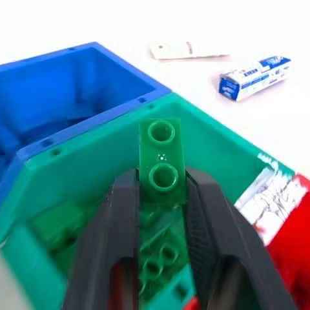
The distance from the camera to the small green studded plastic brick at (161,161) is 91 millimetres.
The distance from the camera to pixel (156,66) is 414 millimetres.
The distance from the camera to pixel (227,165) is 209 millimetres.
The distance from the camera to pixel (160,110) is 216 millimetres.
